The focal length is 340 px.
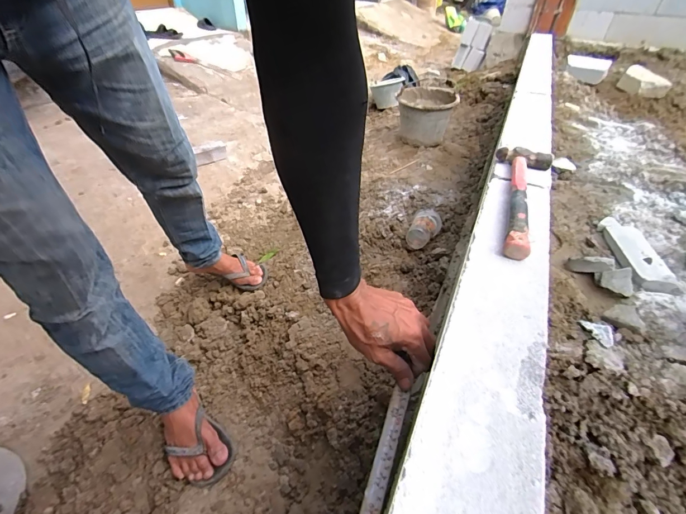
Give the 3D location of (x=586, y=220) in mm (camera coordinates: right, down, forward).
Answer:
(625, -93, 885)

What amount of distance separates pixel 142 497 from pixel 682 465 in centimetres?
94.1

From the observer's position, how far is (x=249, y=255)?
4.056 ft

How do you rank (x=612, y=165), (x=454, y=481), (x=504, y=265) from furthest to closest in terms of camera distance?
(x=612, y=165) → (x=504, y=265) → (x=454, y=481)

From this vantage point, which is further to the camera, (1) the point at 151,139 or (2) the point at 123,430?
(2) the point at 123,430

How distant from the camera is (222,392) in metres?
0.80

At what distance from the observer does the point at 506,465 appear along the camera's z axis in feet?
0.86

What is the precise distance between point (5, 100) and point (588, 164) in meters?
1.34

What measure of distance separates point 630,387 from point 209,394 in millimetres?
826

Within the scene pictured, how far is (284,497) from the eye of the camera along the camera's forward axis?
602 mm

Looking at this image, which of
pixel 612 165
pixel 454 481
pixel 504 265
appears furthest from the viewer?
pixel 612 165

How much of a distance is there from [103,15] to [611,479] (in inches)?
38.93

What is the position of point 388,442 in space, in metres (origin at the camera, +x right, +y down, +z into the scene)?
(0.050, 0.203, 0.377)

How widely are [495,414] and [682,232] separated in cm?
91.2

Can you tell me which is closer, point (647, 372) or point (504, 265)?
point (504, 265)

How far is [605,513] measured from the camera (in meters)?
0.54

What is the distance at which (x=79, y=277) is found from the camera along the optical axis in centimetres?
46.1

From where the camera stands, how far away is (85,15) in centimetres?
43.8

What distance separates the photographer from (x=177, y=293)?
110.2 centimetres

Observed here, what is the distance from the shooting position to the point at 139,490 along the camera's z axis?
686 mm

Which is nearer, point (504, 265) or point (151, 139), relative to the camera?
point (504, 265)

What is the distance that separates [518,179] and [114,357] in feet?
2.35

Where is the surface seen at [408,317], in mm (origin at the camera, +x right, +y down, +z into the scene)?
(76, 70, 403)
